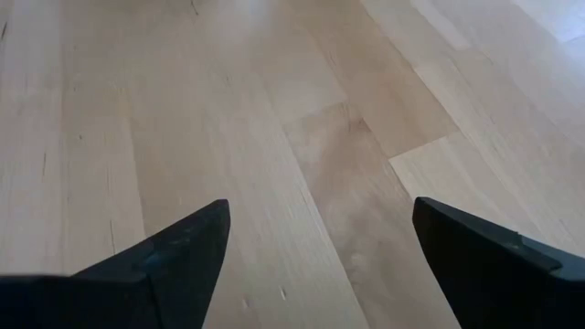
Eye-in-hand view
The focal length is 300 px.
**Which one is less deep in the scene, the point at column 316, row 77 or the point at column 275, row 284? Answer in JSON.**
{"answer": "point at column 275, row 284"}

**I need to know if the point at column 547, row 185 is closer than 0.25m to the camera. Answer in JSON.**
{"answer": true}

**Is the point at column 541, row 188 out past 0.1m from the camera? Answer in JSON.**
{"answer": true}

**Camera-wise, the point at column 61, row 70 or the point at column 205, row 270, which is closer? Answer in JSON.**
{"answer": "point at column 205, row 270"}

